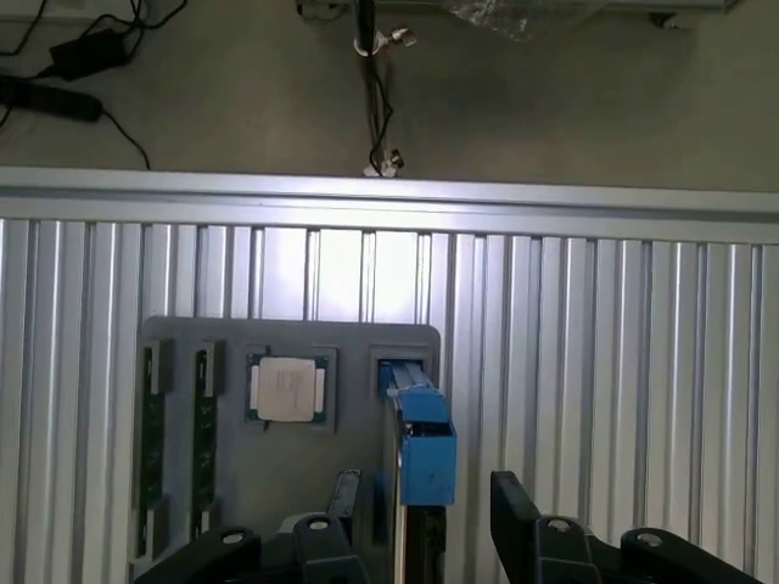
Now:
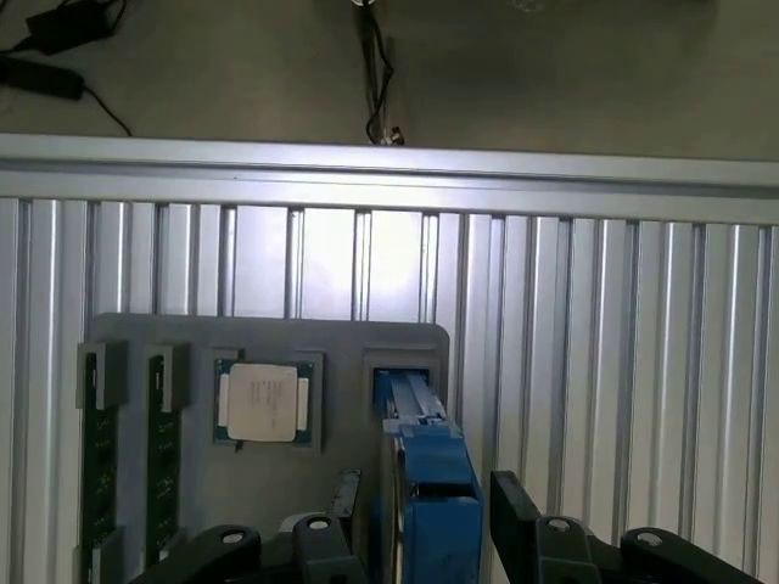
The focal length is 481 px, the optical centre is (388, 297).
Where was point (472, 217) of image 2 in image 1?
[459, 236]
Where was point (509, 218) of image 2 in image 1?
[490, 237]
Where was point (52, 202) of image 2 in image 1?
[112, 225]
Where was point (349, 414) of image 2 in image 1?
[358, 399]
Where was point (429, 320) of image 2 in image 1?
[423, 322]
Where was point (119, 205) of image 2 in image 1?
[167, 226]
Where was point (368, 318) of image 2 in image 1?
[373, 319]
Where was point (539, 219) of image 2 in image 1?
[515, 238]
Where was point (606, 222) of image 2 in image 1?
[571, 240]
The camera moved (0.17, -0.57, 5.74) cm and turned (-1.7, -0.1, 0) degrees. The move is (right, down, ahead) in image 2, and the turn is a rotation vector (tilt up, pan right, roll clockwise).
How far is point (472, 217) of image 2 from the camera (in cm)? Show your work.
Match in image 1: (459, 236)
Lens distortion: small
With the camera's turn undone = (459, 236) rotated by (1.7, 0.1, 0) degrees = (460, 221)
Shift in x = 460 - 472 = -12 px
Pixels from centre = 460 - 388 = 72 px
Depth = (focal length * move right - pixels from centre * move ahead) / shift = (481 * 0.17 - 72 * 5.74) / (-12) = (81.77 - 413.28) / (-12) = -331.51 / (-12) = 27.6 cm
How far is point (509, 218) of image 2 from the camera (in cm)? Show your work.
Match in image 1: (490, 237)
Lens distortion: small
With the camera's turn undone = (490, 237) rotated by (1.7, 0.1, 0) degrees = (491, 222)
Shift in x = 491 - 509 = -18 px
Pixels from centre = 491 - 388 = 103 px
Depth = (focal length * move right - pixels from centre * move ahead) / shift = (481 * 0.17 - 103 * 5.74) / (-18) = (81.77 - 591.22) / (-18) = -509.45 / (-18) = 28.3 cm
